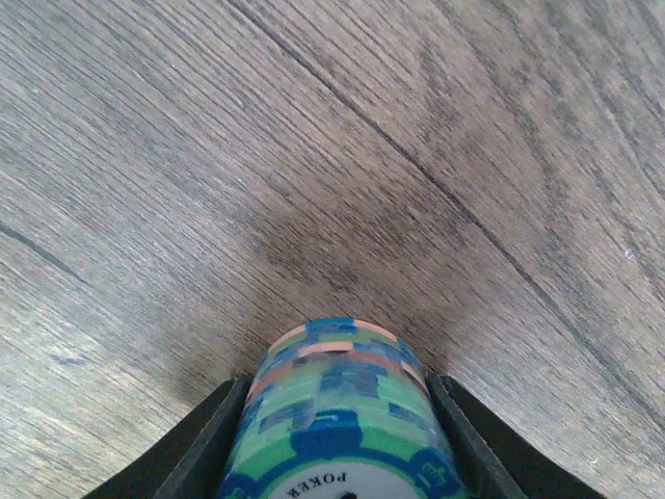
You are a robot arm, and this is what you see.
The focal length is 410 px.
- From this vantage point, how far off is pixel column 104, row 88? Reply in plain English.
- The camera sees pixel column 104, row 88 at a depth of 7.6 cm.
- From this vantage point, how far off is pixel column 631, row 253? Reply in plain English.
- The camera sees pixel column 631, row 253 at a depth of 8.5 cm.
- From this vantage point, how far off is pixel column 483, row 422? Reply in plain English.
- The camera sees pixel column 483, row 422 at a depth of 6.8 cm.
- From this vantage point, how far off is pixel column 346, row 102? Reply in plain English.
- The camera sees pixel column 346, row 102 at a depth of 7.6 cm.
